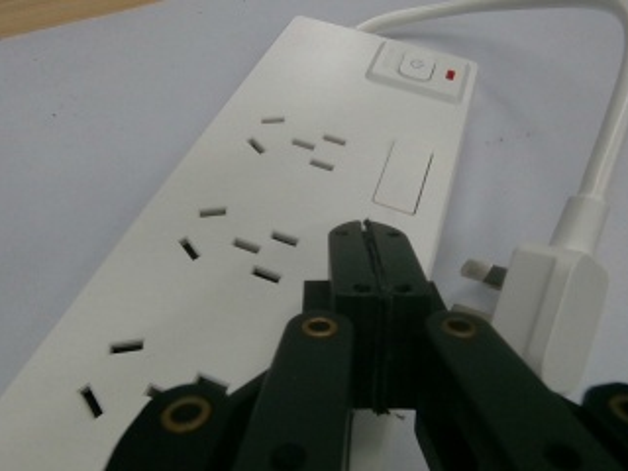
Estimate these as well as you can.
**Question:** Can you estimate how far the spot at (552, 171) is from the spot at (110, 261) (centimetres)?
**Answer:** 17.3 cm or so.

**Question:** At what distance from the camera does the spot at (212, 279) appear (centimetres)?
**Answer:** It's 11.5 cm away.

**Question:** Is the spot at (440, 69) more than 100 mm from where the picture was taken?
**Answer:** Yes.

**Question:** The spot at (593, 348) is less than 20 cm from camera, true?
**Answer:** Yes.

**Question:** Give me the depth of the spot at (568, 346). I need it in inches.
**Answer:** The camera is 4.2 in from the spot at (568, 346).

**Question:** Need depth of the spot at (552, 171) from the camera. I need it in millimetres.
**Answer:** 180 mm or so.

